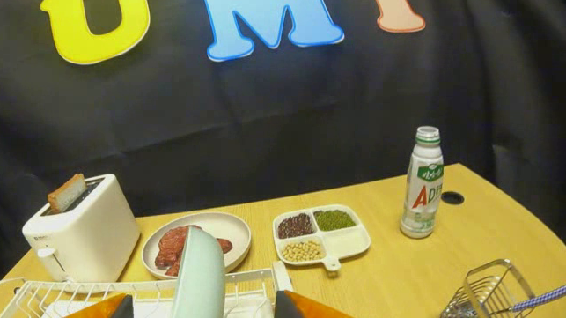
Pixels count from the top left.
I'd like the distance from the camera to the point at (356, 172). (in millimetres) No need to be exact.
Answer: approximately 805mm
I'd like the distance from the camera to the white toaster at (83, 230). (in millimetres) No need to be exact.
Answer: approximately 324mm
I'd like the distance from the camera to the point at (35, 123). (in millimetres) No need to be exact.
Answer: approximately 574mm
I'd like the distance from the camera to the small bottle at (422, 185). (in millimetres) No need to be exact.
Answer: approximately 414mm
